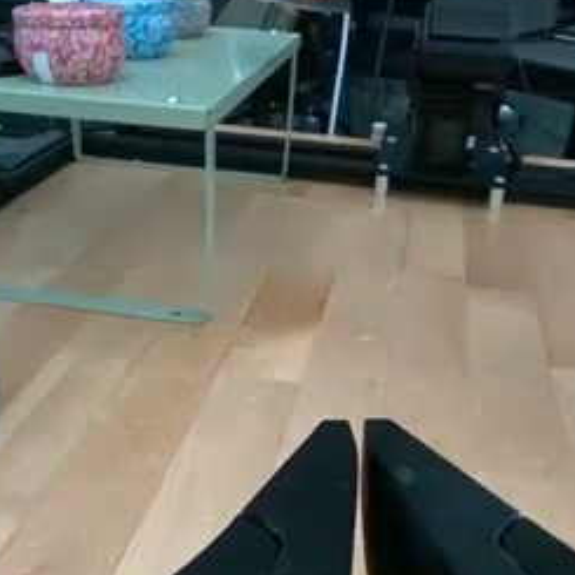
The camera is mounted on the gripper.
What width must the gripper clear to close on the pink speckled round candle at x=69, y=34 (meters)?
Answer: I'd say 0.042 meters.
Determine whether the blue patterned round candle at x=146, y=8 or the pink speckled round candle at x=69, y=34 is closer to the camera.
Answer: The pink speckled round candle sits closer.
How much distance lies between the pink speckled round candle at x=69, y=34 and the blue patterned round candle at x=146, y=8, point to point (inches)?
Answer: Around 4.5 inches.
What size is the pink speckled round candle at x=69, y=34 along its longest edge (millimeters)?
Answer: 61 millimeters or so.
